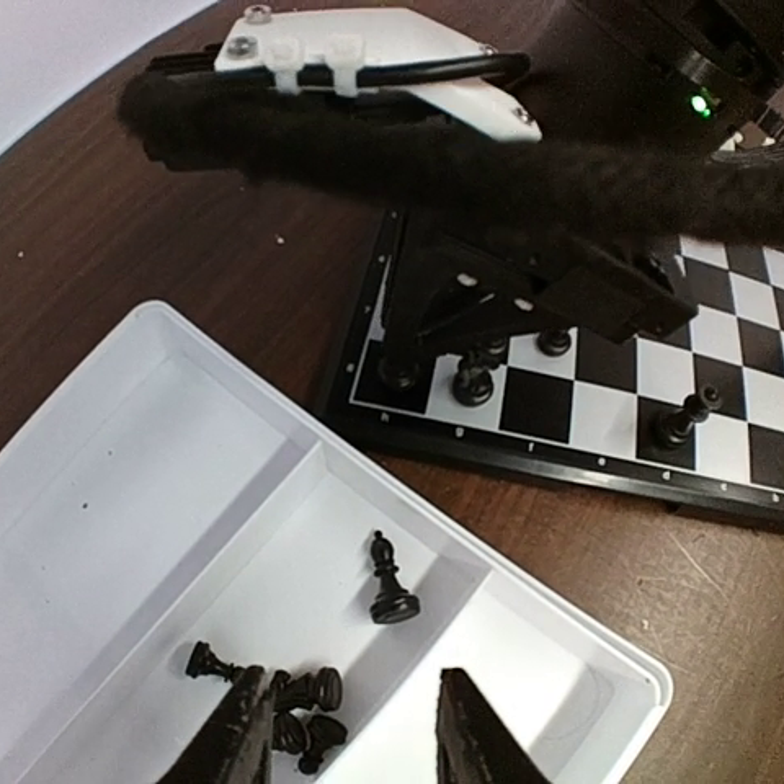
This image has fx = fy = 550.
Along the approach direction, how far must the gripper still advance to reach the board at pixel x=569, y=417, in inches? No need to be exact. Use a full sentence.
For the fingertips to be even with the board at pixel x=569, y=417, the arm must advance 6 in.
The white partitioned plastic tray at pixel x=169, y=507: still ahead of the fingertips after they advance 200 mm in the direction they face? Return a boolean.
False
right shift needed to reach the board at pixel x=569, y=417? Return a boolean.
True
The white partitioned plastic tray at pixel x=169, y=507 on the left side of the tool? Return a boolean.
True
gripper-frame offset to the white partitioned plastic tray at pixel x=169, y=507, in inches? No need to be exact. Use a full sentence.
Shift 3 in to the left, 2 in down and 5 in forward.
